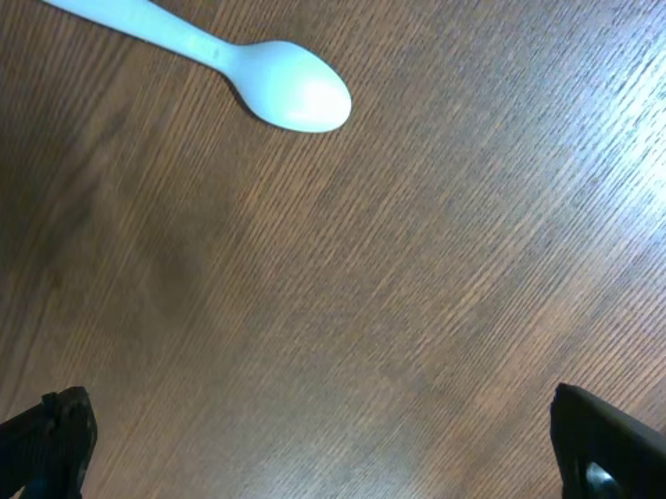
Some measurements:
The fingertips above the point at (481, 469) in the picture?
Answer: yes
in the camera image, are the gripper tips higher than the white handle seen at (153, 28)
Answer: no
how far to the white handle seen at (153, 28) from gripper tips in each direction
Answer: left: 69 millimetres, up: 77 millimetres, forward: 144 millimetres
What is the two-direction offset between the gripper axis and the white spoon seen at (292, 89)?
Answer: left: 9 millimetres, up: 53 millimetres
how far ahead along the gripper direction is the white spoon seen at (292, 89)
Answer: 129 millimetres
